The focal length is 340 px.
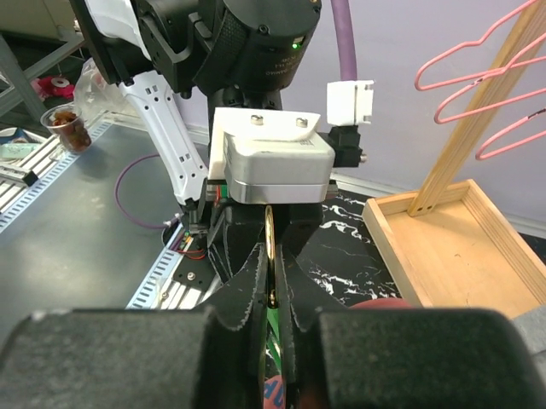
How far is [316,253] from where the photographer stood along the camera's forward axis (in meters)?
0.639

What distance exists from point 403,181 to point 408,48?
30.8cm

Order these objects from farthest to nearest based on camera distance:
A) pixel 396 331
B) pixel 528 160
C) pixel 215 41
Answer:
pixel 528 160, pixel 215 41, pixel 396 331

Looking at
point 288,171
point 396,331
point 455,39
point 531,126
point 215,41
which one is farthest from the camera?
point 531,126

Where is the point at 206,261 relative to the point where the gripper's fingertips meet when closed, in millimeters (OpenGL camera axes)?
(-130, -80, -475)

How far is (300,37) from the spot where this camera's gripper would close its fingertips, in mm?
112

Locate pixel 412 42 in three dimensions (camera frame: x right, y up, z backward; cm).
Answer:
(22.7, 27.7, -55.2)

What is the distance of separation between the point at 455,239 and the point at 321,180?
610 mm

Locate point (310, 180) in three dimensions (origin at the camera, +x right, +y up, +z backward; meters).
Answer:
(0.014, 0.011, -0.137)

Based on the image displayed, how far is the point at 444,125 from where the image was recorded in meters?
0.642

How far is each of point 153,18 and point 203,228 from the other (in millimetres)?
156

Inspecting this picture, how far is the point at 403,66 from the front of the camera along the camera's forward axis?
0.587 metres

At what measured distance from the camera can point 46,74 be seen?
254.0cm

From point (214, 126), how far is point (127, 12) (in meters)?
0.212

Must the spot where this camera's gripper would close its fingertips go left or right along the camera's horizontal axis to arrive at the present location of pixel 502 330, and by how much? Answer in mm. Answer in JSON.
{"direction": "right", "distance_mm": 24}

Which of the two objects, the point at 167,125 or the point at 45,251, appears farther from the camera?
the point at 45,251

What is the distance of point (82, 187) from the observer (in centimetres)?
74.9

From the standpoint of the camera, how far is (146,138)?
2.805 feet

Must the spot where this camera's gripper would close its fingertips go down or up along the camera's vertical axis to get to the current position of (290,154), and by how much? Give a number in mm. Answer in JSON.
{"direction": "up", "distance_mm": 40}

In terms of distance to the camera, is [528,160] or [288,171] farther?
[528,160]

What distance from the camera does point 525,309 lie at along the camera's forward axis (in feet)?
1.830

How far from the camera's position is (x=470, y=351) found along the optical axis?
0.031m

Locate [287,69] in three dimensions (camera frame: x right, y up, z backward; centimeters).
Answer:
(0.6, 8.1, -19.5)

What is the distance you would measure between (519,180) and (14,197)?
107.8 cm

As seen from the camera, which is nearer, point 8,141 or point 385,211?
point 385,211

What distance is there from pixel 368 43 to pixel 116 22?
0.416 metres

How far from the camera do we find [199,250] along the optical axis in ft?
2.077
